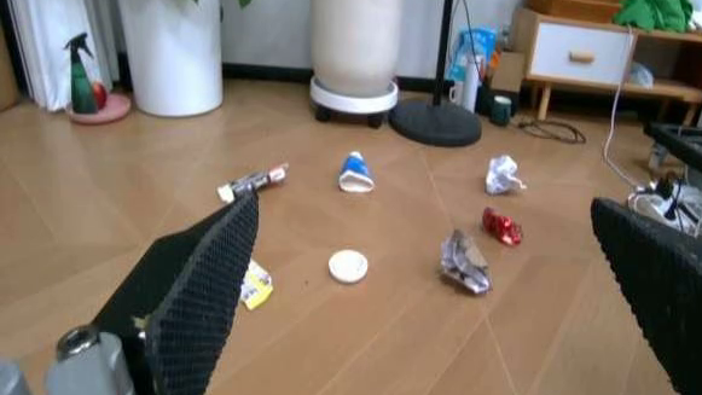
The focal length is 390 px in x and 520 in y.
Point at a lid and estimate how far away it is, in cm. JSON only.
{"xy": [348, 263], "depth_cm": 95.7}
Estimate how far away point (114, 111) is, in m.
1.50
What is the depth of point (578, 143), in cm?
179.1
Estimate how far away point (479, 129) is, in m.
1.69
